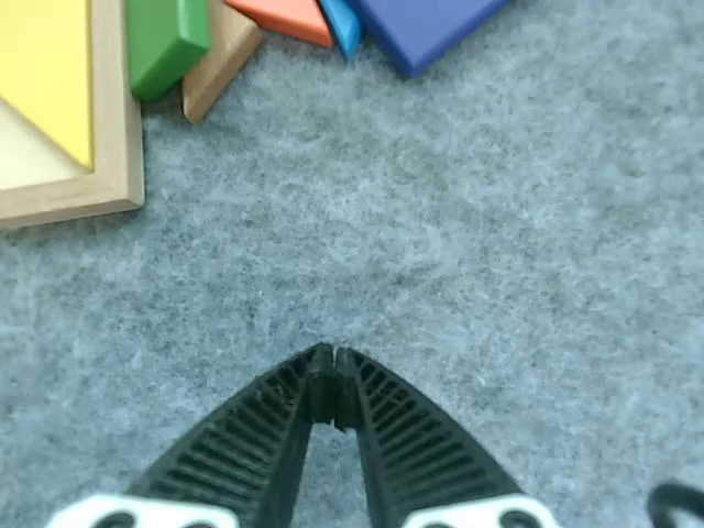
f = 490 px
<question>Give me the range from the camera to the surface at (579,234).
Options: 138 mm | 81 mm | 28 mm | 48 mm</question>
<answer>138 mm</answer>
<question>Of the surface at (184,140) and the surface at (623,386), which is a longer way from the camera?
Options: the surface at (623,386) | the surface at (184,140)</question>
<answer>the surface at (184,140)</answer>
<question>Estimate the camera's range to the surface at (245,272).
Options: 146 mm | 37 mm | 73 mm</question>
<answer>146 mm</answer>
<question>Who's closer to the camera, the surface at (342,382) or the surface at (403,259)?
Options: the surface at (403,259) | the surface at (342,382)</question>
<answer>the surface at (342,382)</answer>
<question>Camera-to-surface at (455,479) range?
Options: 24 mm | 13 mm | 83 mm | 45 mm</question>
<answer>83 mm</answer>
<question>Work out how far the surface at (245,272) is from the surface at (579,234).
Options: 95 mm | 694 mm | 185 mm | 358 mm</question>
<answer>95 mm</answer>
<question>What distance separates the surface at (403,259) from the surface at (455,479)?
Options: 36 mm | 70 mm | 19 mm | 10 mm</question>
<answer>70 mm</answer>
